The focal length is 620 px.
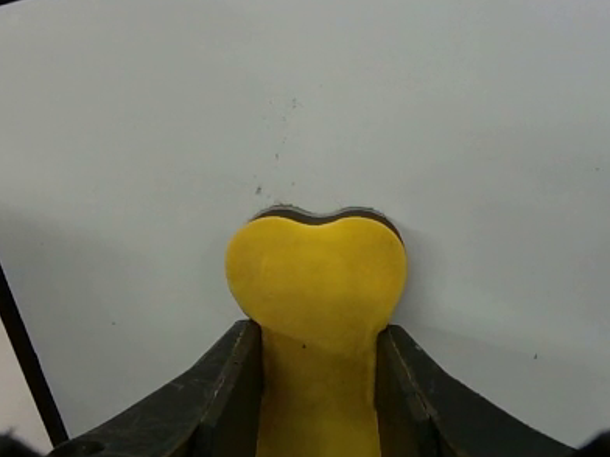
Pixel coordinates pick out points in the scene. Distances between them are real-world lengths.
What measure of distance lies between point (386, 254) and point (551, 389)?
65mm

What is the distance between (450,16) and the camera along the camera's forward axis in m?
0.134

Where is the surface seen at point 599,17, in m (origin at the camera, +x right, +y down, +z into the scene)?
(0.065, -0.046, 0.134)

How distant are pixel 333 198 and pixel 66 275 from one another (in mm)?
68

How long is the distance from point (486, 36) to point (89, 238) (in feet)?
0.338

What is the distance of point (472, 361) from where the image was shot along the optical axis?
15.6cm

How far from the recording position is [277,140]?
0.141 meters

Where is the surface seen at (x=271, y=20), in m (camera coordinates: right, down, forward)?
(-0.007, -0.045, 0.134)

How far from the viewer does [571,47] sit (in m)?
0.136

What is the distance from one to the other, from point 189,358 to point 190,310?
1.3 cm

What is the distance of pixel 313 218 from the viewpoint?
14.2 centimetres

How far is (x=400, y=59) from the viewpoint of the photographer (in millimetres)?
136

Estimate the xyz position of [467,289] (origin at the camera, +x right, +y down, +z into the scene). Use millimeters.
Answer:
(40, 15, 151)

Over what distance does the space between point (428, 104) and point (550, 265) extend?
50 mm

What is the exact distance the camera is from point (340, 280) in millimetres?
135

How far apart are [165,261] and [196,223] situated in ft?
0.041

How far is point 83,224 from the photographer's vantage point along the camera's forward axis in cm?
14.8

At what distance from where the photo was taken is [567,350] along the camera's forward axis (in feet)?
0.510
